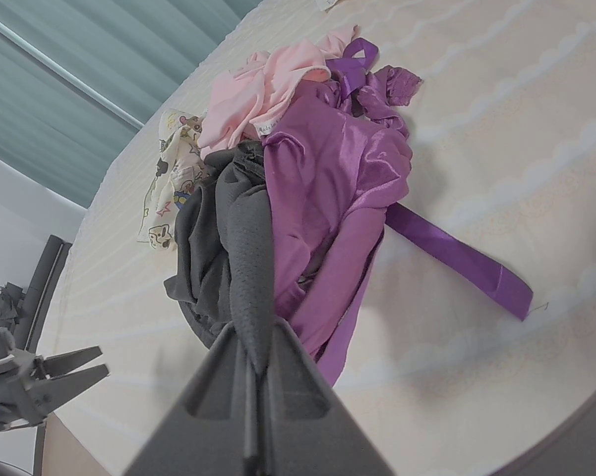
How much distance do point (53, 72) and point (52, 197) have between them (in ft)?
5.14

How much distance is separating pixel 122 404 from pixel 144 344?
0.355 feet

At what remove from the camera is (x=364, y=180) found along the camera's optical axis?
0.522 feet

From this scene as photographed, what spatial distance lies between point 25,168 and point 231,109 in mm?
3074

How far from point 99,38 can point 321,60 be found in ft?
5.55

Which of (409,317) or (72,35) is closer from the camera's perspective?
(409,317)

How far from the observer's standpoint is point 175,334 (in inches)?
11.89

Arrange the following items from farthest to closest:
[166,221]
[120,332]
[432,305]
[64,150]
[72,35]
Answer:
[64,150]
[72,35]
[120,332]
[166,221]
[432,305]

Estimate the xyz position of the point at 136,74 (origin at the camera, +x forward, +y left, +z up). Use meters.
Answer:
(1.219, 1.023, 1.035)

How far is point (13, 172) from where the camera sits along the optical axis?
1.59 meters

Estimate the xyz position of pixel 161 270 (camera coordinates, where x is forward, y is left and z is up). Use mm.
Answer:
(387, 220, -61)

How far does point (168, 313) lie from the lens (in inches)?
12.96

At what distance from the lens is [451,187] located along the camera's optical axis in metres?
0.17

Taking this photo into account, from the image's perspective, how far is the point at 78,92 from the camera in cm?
119.4

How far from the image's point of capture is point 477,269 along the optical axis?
0.14 meters

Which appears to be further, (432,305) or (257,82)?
(257,82)

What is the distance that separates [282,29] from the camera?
503 millimetres

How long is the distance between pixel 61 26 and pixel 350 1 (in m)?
1.77

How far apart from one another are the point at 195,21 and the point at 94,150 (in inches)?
57.04

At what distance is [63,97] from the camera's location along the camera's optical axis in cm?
119.1

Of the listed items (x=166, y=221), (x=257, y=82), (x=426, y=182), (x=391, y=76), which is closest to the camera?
(x=426, y=182)

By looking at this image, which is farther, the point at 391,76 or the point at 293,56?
the point at 293,56

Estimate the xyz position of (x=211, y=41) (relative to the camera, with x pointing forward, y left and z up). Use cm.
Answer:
(115.2, 46.7, 113.3)
